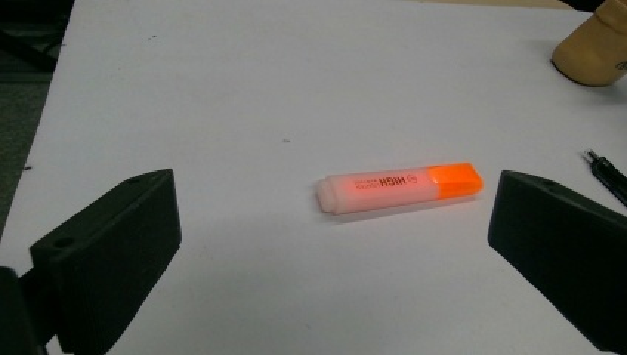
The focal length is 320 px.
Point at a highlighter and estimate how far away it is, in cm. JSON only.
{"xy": [400, 187], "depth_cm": 20.8}
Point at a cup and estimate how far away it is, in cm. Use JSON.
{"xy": [592, 49], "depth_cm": 35.5}
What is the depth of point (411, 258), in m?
0.195
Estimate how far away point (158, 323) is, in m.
0.148
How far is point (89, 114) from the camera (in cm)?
21.1
